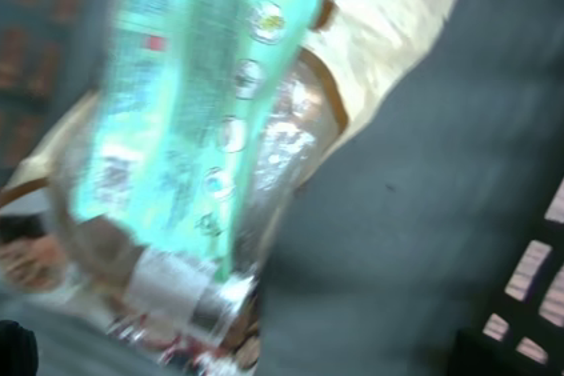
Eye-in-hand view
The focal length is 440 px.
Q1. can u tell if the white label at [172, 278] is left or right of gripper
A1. Left

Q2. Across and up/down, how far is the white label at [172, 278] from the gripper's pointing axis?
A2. 2.8cm left and 4.5cm down

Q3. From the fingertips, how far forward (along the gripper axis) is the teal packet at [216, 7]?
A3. 8.6cm

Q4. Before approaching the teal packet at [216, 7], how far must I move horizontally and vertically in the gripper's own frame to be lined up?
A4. 0.6cm left and 6.4cm up

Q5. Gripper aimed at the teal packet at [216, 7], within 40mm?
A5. Nope

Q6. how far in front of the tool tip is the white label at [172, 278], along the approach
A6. 8.4cm

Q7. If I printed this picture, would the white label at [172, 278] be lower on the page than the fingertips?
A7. Nope

